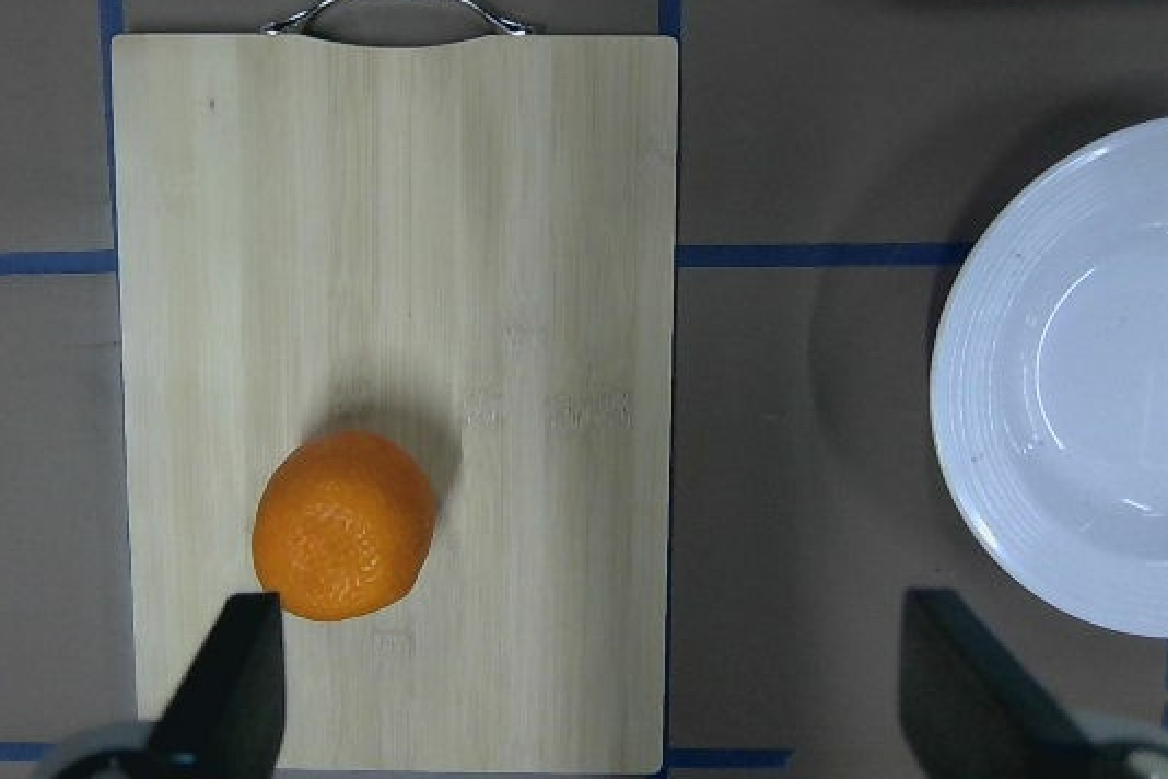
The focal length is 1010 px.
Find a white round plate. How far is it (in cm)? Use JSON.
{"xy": [1064, 362], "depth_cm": 44.2}
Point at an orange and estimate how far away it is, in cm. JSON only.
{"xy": [346, 517], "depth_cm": 38.6}
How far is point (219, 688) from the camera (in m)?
0.120
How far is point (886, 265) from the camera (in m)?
0.444
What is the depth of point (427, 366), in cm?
44.6
